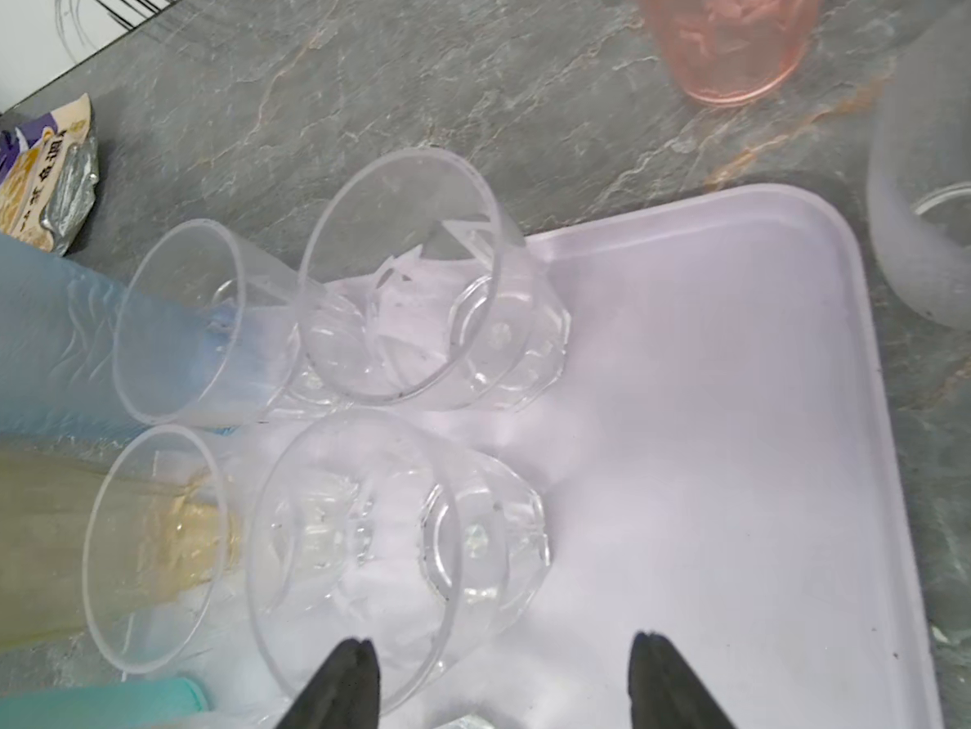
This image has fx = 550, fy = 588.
- How far is the pale lavender rectangular plastic tray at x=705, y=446 beyond where the jaws currently end, along the gripper axis? Use a full sentence.
- The fingertips would draw level with the pale lavender rectangular plastic tray after a forward move of 4.4 inches.
- Before grasping the pale lavender rectangular plastic tray, does the gripper need to go left? (Y/N)
- N
